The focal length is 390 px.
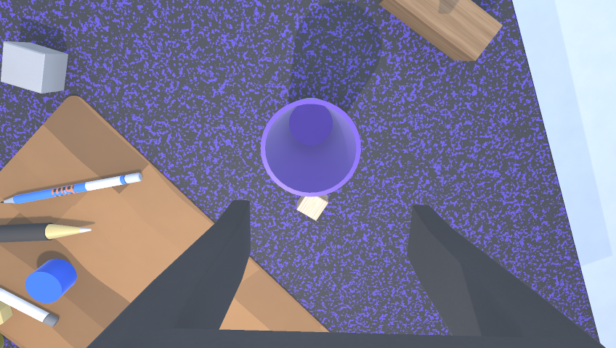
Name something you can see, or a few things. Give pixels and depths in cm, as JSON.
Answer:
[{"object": "block", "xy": [312, 205], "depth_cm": 35.7}, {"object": "marker", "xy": [36, 232], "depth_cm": 37.0}, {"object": "pen", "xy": [75, 188], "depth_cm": 36.6}, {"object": "cylinder", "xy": [51, 280], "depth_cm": 37.6}, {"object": "cup", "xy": [310, 147], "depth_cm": 35.2}, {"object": "cube", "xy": [33, 67], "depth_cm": 31.2}]

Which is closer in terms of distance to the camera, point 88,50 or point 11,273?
point 88,50

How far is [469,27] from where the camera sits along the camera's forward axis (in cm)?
28.8

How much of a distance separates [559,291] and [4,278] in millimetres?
581

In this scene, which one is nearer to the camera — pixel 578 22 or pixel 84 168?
pixel 84 168

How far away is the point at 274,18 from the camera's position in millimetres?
331

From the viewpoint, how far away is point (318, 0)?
326 millimetres

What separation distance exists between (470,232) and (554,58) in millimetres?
798

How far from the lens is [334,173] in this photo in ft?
0.91

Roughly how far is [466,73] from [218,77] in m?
0.22

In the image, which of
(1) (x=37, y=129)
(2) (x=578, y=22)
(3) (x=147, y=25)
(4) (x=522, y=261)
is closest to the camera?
(3) (x=147, y=25)

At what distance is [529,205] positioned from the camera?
1.241 feet

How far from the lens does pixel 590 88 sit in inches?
38.32

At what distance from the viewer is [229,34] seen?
33.5 cm

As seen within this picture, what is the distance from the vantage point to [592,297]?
1.15 m

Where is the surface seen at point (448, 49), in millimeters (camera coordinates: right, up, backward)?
(115, 102, -317)

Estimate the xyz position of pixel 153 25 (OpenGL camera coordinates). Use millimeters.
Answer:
(-133, 128, -333)

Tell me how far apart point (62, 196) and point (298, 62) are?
0.26 meters
